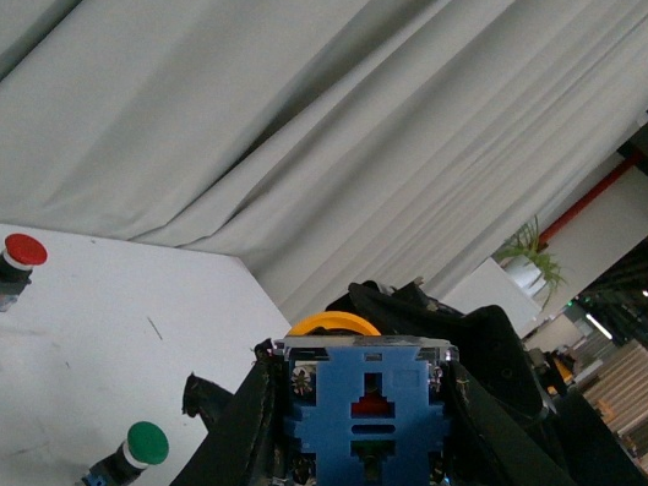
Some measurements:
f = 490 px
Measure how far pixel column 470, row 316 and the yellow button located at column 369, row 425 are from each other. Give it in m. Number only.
0.134
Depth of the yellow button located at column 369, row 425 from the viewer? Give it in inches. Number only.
3.4
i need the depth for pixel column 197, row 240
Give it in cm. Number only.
84.4
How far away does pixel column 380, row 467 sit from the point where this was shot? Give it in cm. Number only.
8.4
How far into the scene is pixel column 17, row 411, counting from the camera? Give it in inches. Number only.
15.7
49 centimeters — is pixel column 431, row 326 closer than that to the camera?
yes
